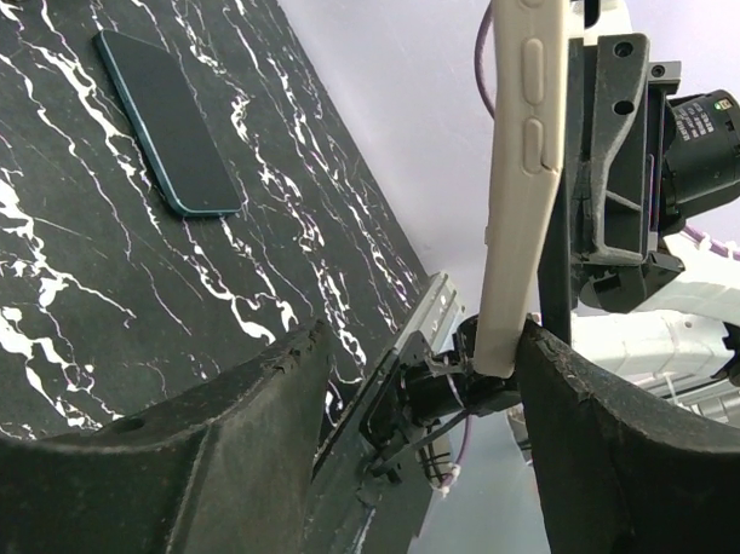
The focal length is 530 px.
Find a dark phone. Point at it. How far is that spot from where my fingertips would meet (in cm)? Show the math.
Where the fingertips would meet: pixel (421, 331), depth: about 14.9 cm
Dark phone: pixel (168, 120), depth: about 38.6 cm
Forward = object depth - fingertip depth = 38.6 - 14.9 = 23.7 cm
Right of the fingertips: about -19.2 cm
Down from the fingertips: about -12.8 cm
Total distance = sqrt(forward^2 + right^2 + down^2) = sqrt(23.7^2 + (-19.2)^2 + (-12.8)^2) = 33.1 cm
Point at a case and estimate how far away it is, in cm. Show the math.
Position in the image: (515, 215)
Opposite edges: (490, 173), (559, 176)
Size in the image = sqrt((559 - 490)^2 + (176 - 173)^2) = 69 px
Physical size: about 1.4 cm
Distance from the camera = focal length * physical size / size in the image = 530 * 1.4 / 69 = 10.8 cm
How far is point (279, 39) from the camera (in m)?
0.634
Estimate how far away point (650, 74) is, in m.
0.236
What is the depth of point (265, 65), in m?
0.576
